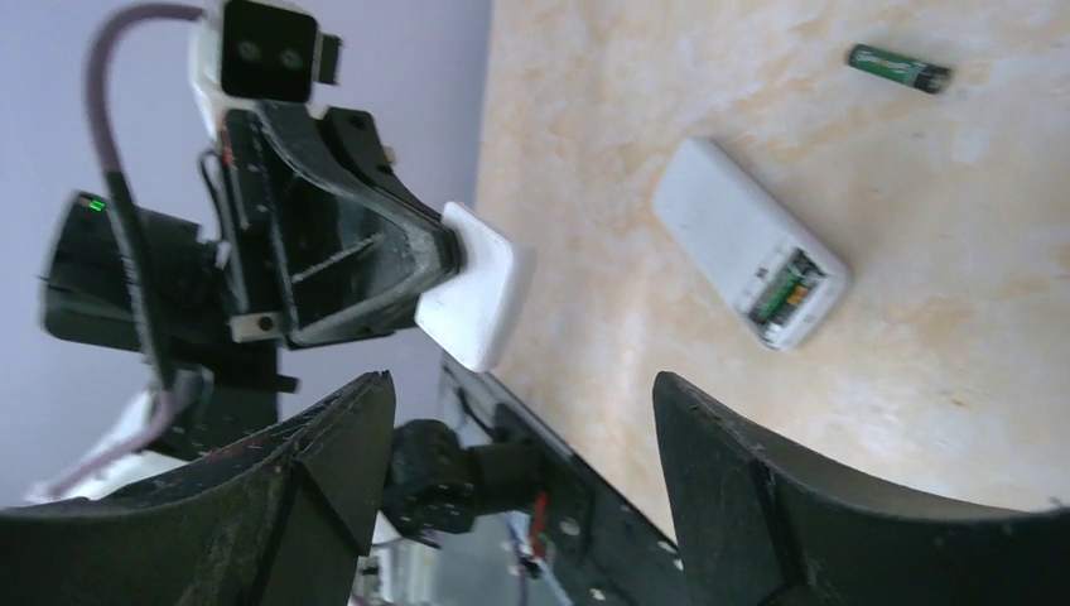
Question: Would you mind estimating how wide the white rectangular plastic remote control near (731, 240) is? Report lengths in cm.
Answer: about 5.3 centimeters

